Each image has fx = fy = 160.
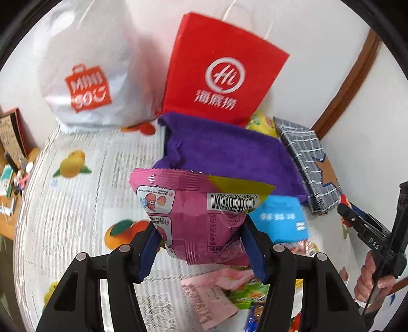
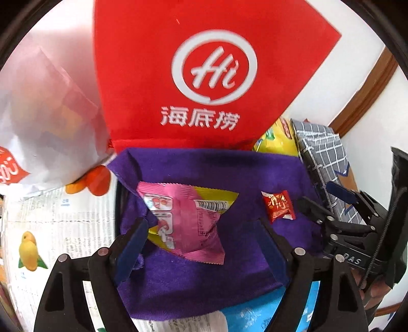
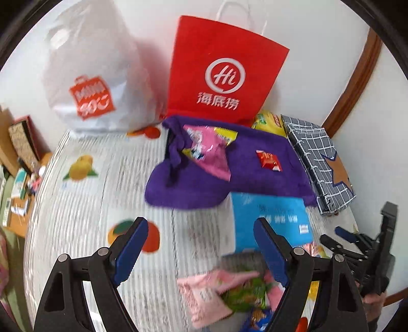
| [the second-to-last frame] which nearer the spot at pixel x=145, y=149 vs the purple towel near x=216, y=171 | the spot at pixel x=145, y=149 |
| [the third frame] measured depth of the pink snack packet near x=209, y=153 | 27 centimeters |
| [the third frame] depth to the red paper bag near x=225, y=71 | 27 centimeters |
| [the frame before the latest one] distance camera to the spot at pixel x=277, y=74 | 13 centimeters |
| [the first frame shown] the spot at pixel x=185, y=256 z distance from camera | 10 centimeters |
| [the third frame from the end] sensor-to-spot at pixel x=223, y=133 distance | 38 centimeters |
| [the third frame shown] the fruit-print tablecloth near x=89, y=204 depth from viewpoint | 21 centimeters |
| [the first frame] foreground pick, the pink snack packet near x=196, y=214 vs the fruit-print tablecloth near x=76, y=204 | the pink snack packet |
